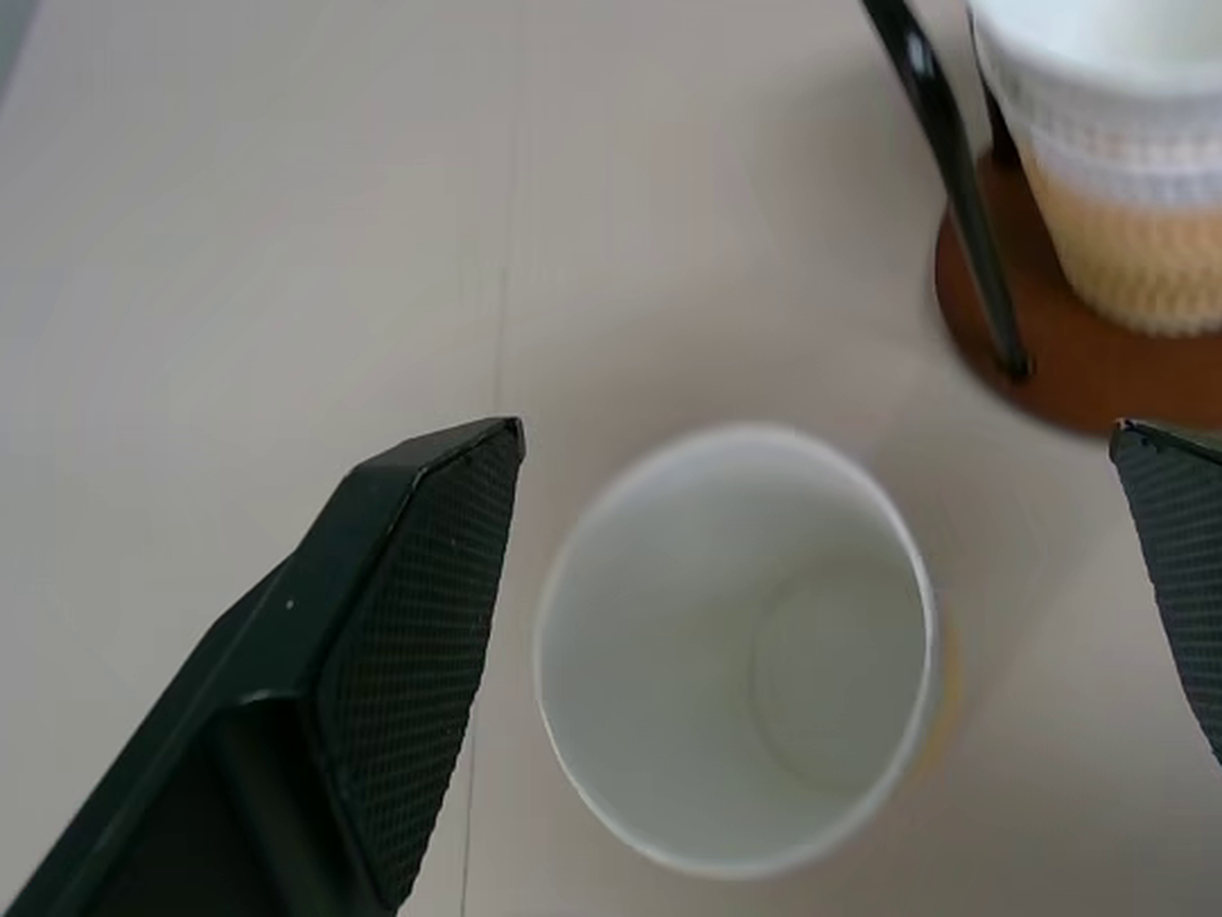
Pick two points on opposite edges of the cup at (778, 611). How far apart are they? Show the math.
Real size ≈ 7.6 cm
Edge pixels: (587, 803), (889, 501)
Size in the image = sqrt((889 - 587)^2 + (803 - 501)^2) = 427 px
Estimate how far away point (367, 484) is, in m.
0.075
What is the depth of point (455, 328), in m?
0.315
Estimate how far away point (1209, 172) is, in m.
0.150
